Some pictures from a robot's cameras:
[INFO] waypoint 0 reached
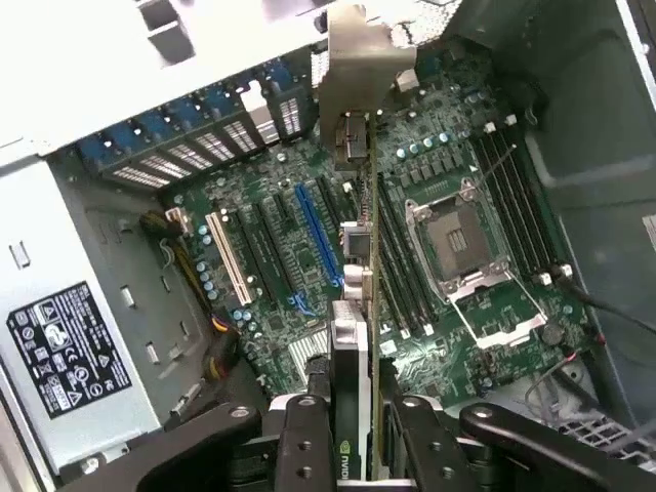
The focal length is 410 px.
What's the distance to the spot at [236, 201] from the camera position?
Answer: About 36.7 cm.
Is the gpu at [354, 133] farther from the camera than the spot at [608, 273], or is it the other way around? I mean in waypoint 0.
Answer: The spot at [608, 273].
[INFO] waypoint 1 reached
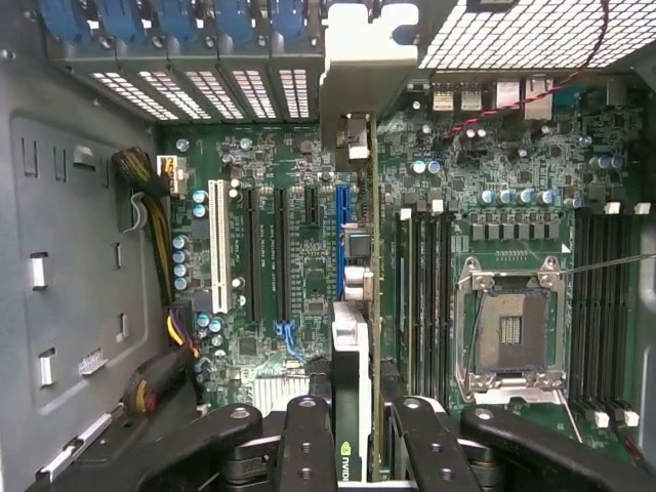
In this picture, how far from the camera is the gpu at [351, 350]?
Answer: About 12.7 cm.
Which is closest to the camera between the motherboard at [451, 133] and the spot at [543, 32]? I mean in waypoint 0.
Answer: The spot at [543, 32].
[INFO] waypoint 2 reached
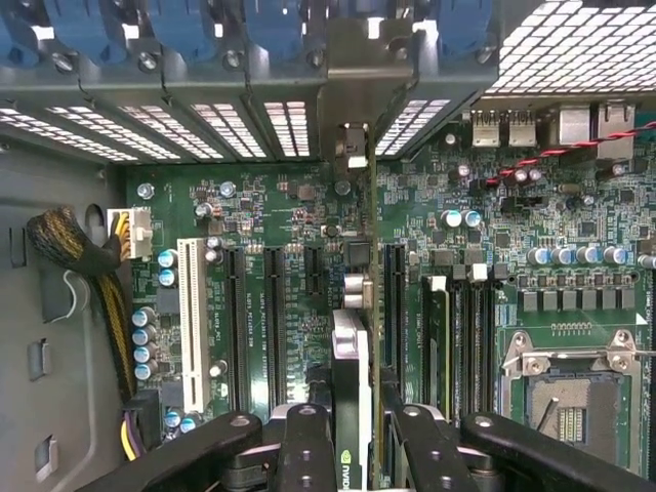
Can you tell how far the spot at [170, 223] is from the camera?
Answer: About 20.7 cm.
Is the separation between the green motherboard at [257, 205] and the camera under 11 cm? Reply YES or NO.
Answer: NO.
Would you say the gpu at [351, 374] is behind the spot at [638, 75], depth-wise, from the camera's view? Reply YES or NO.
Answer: NO.
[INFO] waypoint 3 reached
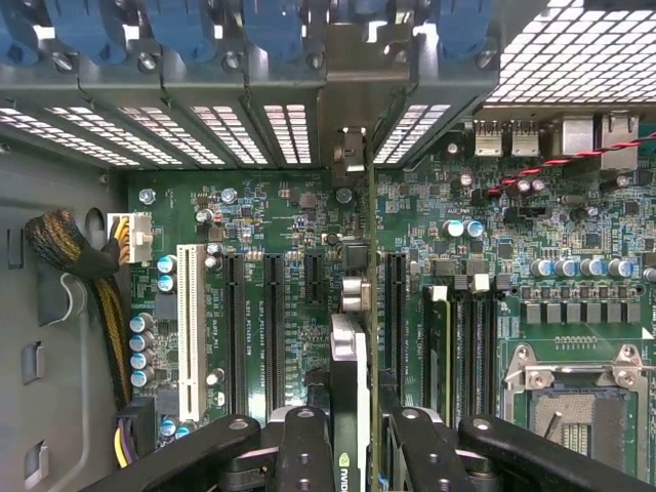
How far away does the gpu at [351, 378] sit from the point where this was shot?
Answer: About 12.6 cm.
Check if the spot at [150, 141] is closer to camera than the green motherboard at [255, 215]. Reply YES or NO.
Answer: YES.
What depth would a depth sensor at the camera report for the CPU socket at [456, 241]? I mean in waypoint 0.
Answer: About 37.1 cm.
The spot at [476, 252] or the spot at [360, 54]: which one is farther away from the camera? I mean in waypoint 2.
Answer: The spot at [476, 252].
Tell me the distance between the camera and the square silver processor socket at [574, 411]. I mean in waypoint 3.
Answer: About 20.8 cm.
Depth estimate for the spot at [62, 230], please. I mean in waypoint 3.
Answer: About 13.9 cm.
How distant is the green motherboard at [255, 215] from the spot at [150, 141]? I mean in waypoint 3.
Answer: About 6.7 cm.
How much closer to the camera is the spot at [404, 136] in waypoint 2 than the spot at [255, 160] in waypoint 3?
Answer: 2.6 cm.
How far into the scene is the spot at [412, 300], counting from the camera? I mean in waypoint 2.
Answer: About 21.2 cm.
